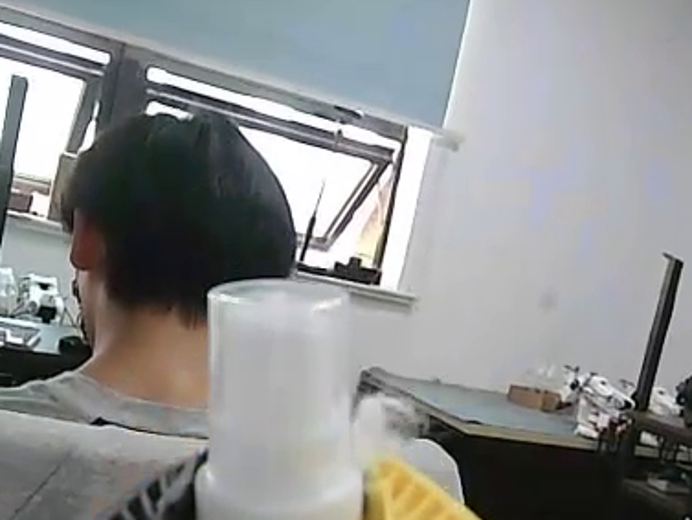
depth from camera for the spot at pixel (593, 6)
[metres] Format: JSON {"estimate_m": 3.144}
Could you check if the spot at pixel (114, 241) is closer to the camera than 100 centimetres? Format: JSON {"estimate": true}
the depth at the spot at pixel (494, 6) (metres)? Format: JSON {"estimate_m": 2.977}
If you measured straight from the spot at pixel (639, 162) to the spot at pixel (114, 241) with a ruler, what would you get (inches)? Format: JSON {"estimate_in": 115.8}
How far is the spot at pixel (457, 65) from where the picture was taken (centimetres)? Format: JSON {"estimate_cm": 284.7}
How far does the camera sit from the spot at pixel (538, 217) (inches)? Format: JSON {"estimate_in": 123.2}
